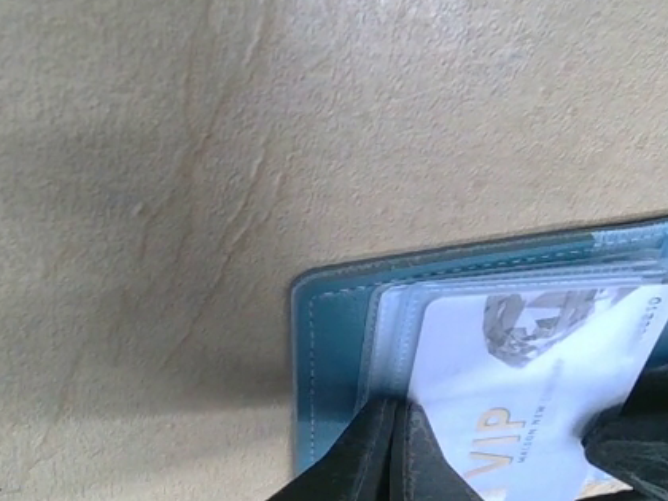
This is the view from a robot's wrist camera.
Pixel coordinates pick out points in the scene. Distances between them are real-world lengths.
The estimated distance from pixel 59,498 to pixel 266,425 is four centimetres.
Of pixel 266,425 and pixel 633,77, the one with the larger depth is pixel 266,425.
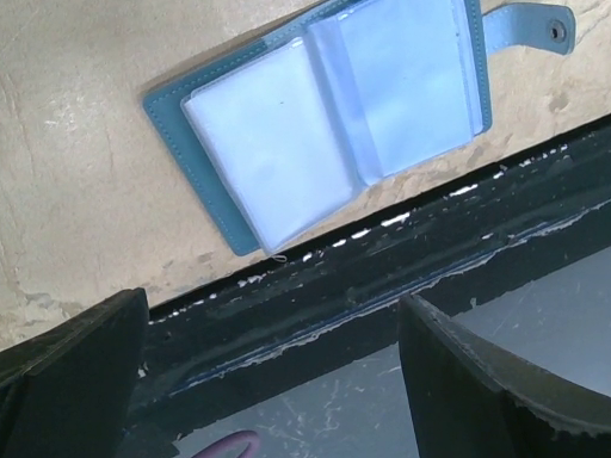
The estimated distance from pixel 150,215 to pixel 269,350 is thirteen centimetres.
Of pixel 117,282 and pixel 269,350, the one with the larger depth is pixel 269,350.
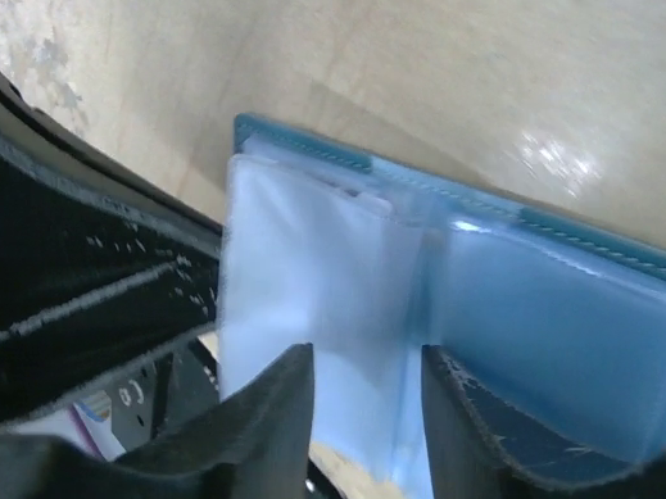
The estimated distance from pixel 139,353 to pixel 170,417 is sixteen centimetres.
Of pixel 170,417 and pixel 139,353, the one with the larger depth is pixel 170,417.
